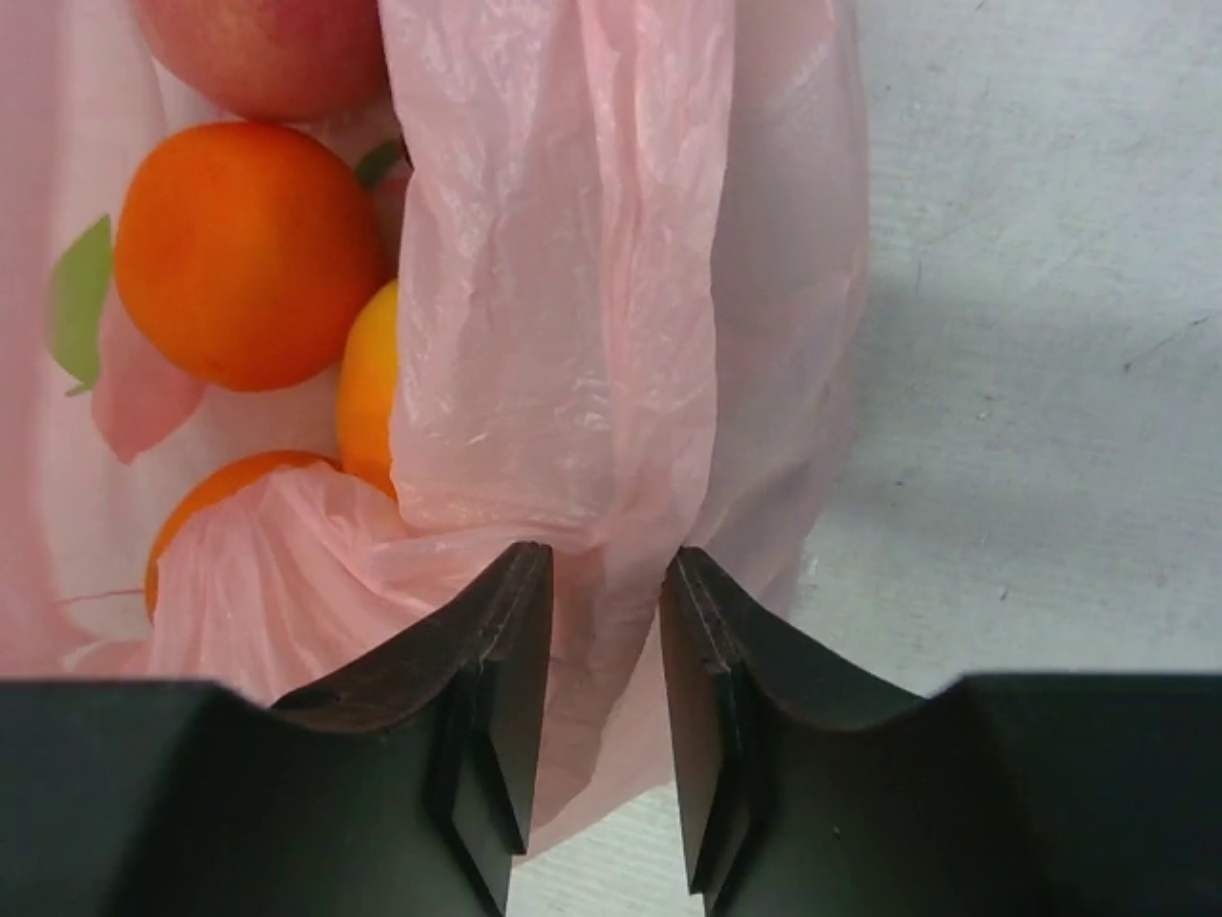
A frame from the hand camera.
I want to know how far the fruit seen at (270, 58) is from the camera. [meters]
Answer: It's 0.180 meters away.
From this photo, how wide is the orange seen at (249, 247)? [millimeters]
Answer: 66 millimeters, roughly.
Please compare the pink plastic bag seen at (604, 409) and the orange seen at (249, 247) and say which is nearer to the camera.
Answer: Closer: the pink plastic bag
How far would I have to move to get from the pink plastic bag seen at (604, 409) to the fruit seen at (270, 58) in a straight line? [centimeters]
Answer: Roughly 12.6 centimeters in a straight line.
